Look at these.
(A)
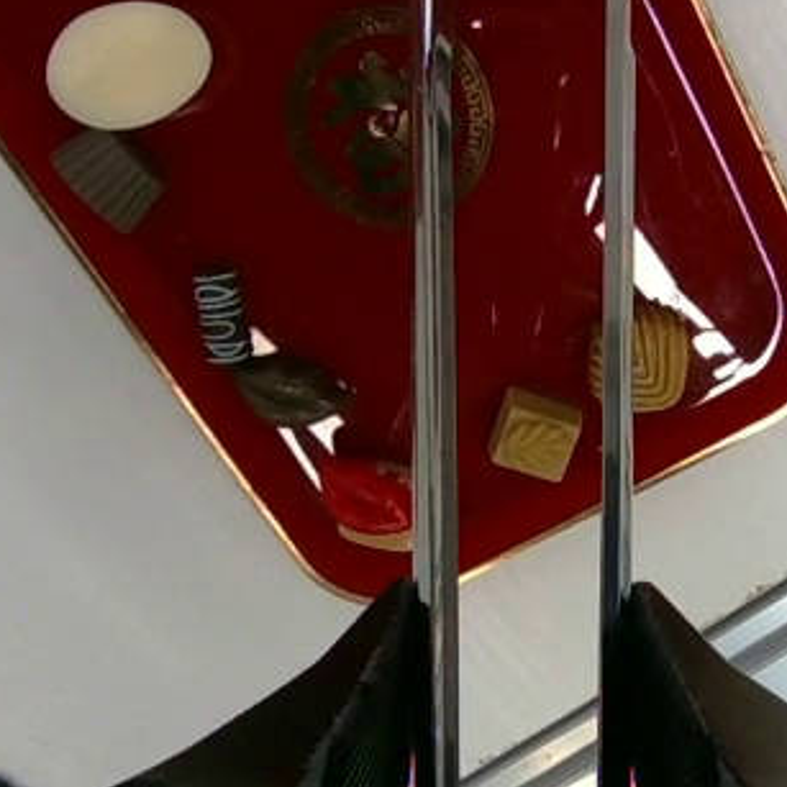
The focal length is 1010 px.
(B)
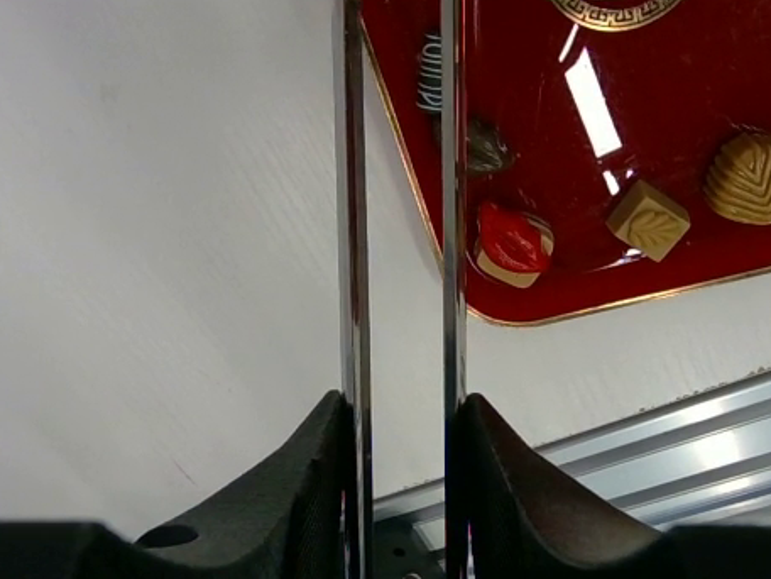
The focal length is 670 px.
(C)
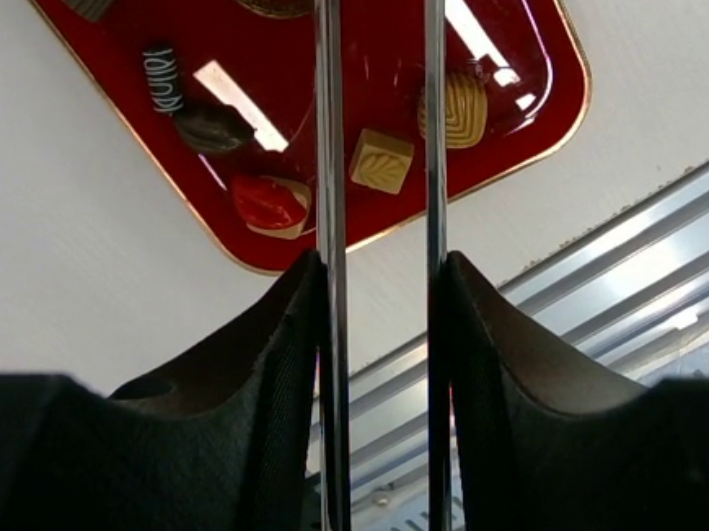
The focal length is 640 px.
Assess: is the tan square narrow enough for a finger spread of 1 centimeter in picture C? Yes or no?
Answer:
No
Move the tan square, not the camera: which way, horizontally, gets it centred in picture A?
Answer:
Left
